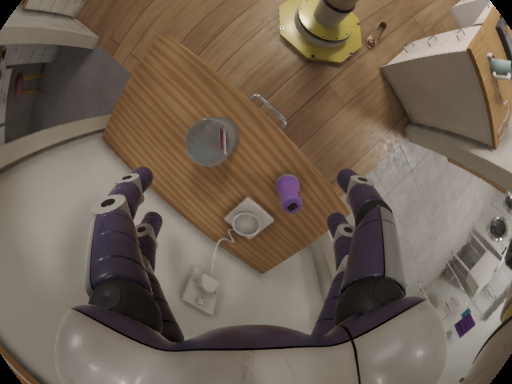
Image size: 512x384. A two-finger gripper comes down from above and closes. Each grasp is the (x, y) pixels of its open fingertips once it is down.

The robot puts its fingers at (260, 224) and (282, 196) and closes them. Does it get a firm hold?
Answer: No

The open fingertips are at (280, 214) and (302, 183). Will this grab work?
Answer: Yes

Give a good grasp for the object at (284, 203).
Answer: [[276, 201], [304, 193]]

